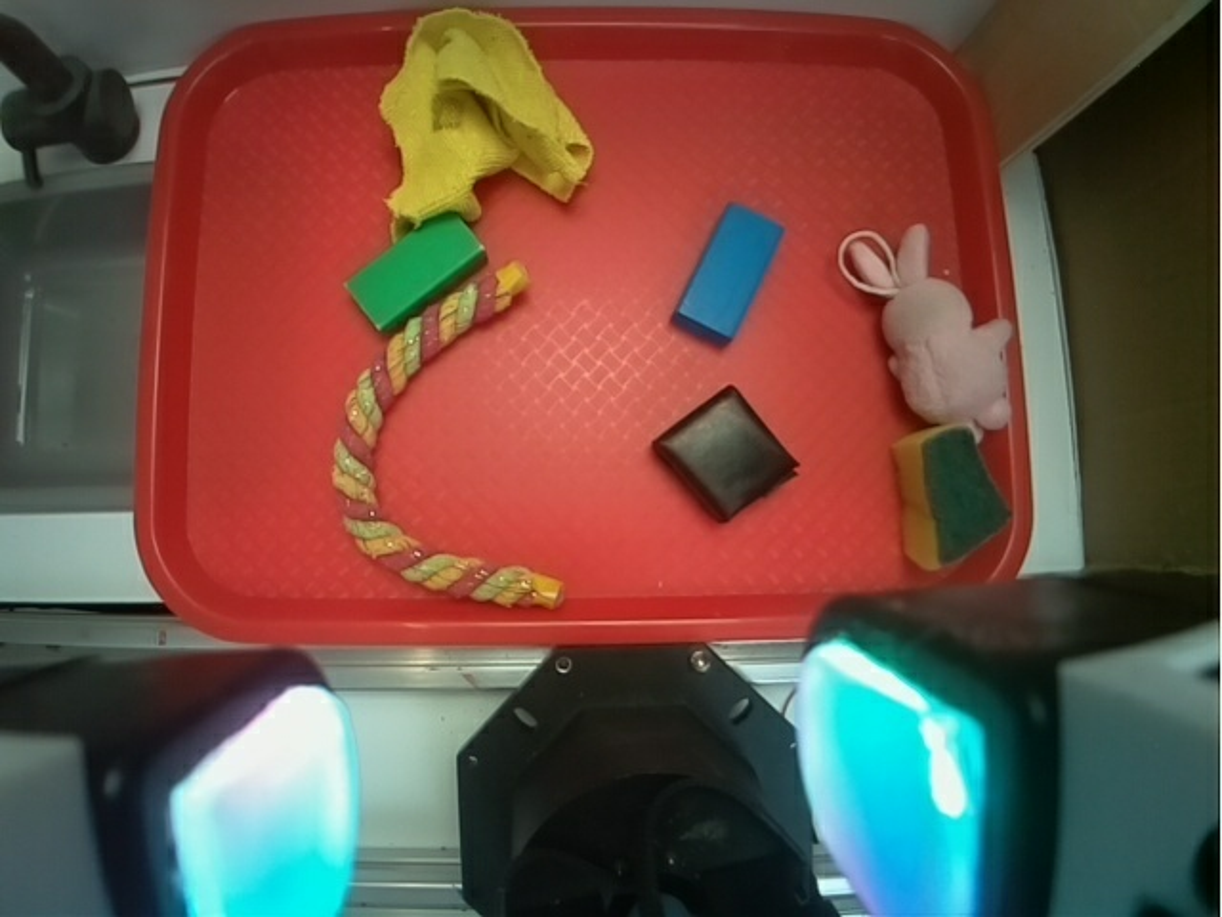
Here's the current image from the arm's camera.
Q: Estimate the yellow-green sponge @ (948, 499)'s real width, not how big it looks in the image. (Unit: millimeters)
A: Somewhere near 40 millimeters.
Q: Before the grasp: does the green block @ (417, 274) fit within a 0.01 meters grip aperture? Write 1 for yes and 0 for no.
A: 0
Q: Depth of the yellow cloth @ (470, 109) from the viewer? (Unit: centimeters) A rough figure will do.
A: Approximately 27 centimeters.
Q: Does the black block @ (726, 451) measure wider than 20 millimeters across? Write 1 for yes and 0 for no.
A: 1
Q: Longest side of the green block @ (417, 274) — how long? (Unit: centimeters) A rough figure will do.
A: It comes to about 6 centimeters.
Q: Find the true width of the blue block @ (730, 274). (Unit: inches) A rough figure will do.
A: It measures about 1 inch.
